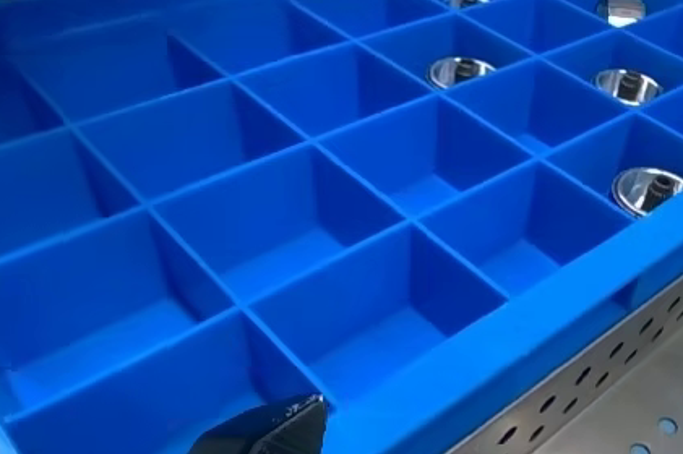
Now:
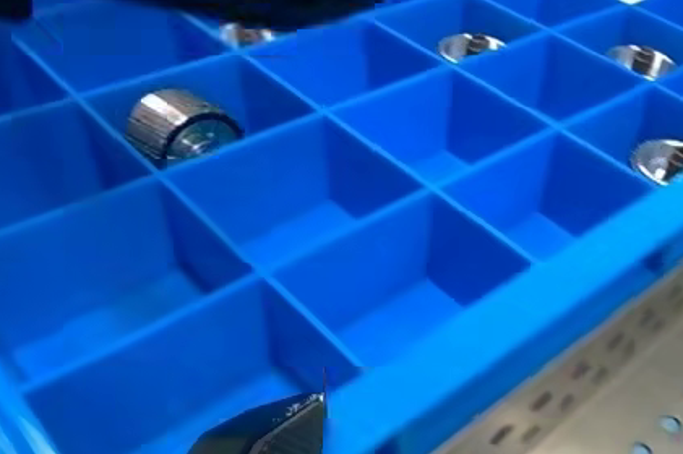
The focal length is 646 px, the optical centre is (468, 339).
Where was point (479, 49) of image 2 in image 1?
[468, 74]
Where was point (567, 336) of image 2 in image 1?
[532, 374]
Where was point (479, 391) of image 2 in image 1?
[442, 431]
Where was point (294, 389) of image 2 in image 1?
hidden
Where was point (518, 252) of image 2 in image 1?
[493, 287]
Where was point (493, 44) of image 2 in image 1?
[483, 69]
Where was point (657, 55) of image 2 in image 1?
[645, 80]
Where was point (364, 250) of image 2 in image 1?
[344, 282]
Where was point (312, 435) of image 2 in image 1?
on the gripper
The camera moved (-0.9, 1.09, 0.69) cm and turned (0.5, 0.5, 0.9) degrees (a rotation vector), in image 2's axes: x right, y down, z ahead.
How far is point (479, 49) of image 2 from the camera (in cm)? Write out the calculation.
Same point in image 1: (468, 74)
Lens distortion: small
Without the rotation = (468, 74) rotated by (-0.5, -0.5, -0.9) degrees = (458, 81)
Shift in y = 81 - 49 = 32 px
Pixels from centre = 81 - 339 = -258 px
Depth = (focal length * move down - pixels from centre * move ahead) / shift = (646 * 1.09 - (-258) * 0.69) / 32 = (704.14 - (-178.02)) / 32 = 882.16 / 32 = 27.6 cm
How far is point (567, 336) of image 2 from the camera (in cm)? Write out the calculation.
Same point in image 1: (532, 374)
Lens distortion: small
Without the rotation = (532, 374) rotated by (-0.5, -0.5, -0.9) degrees = (527, 379)
Shift in y = 379 - 336 = 43 px
Pixels from centre = 379 - 339 = 40 px
Depth = (focal length * move down - pixels from centre * move ahead) / shift = (646 * 1.09 - 40 * 0.69) / 43 = (704.14 - 27.6) / 43 = 676.54 / 43 = 15.7 cm
